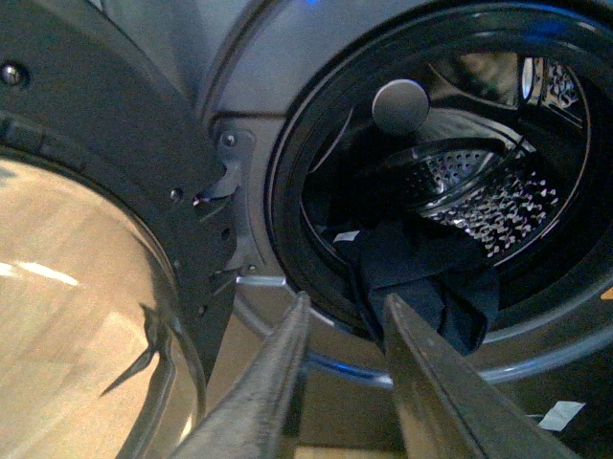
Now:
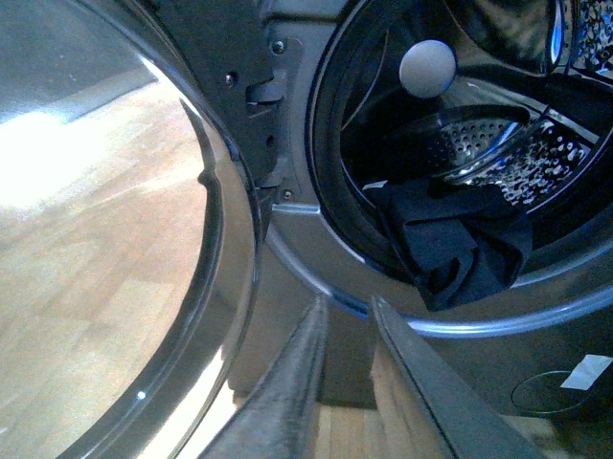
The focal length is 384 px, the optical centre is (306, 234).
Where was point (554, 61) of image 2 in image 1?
[526, 96]
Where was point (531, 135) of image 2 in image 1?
[506, 166]
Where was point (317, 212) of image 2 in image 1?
[282, 283]
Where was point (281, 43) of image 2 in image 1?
[231, 137]
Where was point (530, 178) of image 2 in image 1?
[505, 212]
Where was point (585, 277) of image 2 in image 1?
[552, 333]
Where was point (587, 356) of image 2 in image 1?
[558, 402]
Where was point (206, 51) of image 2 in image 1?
[144, 183]
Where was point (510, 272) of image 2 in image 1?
[477, 334]
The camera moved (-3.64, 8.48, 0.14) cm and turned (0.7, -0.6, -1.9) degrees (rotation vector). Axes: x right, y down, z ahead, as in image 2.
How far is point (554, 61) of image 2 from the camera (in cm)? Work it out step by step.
Match in image 1: (526, 96)
Lens distortion: small
With the camera's turn undone = (526, 96) rotated by (-0.7, 0.6, 1.9) degrees = (535, 108)
Disparity in y = 108 - 61 = 47 px
Pixels from centre = 108 - 234 = -126 px
Depth = (focal length * move down - pixels from centre * move ahead) / disparity = (384 * 8.48 - (-126) * 0.14) / 47 = (3256.32 - (-17.64)) / 47 = 3273.96 / 47 = 69.7 cm
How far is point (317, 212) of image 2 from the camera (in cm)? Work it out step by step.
Match in image 1: (282, 283)
Lens distortion: small
With the camera's turn undone = (282, 283) rotated by (-0.7, 0.6, 1.9) degrees = (284, 287)
Disparity in y = 287 - 212 = 75 px
Pixels from centre = 287 - 234 = 53 px
Depth = (focal length * move down - pixels from centre * move ahead) / disparity = (384 * 8.48 - 53 * 0.14) / 75 = (3256.32 - 7.42) / 75 = 3248.9 / 75 = 43.3 cm
